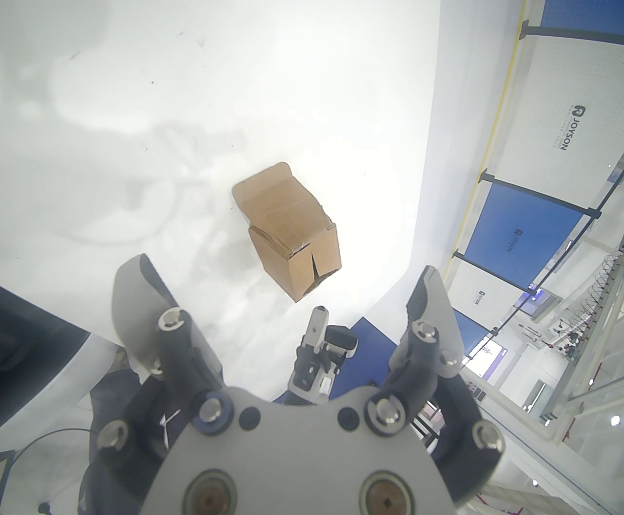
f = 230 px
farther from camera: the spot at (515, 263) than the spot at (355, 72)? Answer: yes
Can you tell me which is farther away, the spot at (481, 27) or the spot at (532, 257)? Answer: spot at (532, 257)
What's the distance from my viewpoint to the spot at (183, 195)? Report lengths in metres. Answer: 0.2
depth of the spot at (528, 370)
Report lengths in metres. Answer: 4.9
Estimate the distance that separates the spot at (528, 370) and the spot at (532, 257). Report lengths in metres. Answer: 4.2
